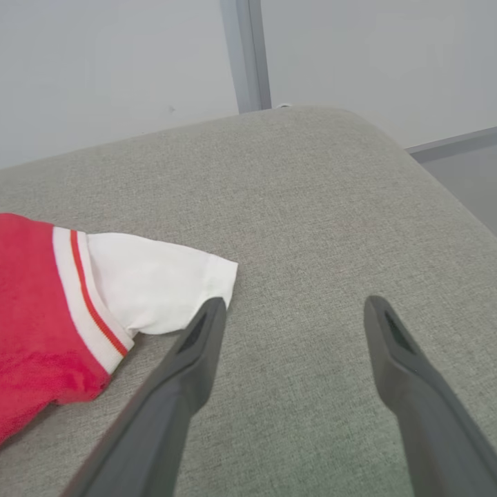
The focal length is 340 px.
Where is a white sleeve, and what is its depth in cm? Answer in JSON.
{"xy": [157, 277], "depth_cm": 19.4}
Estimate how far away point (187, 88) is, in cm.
49.0
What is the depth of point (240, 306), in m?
0.206
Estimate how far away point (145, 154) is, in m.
0.328
